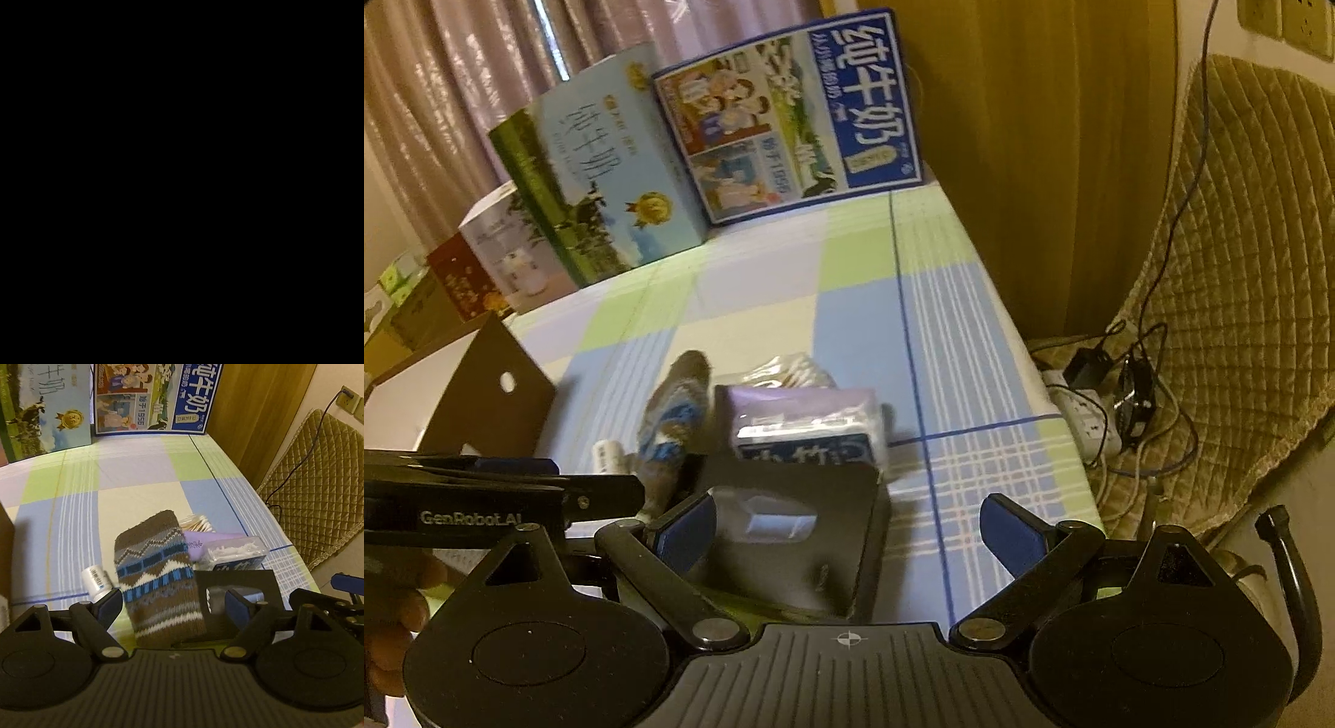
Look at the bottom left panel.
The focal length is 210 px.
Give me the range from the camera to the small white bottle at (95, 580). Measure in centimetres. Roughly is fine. Around 21 centimetres.
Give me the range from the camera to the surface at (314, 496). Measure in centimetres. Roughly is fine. Around 63 centimetres.
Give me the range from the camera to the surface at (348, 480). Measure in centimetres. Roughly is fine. Around 49 centimetres.
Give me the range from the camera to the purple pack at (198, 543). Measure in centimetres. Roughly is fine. Around 26 centimetres.
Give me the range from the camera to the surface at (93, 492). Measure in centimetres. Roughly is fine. Around 31 centimetres.
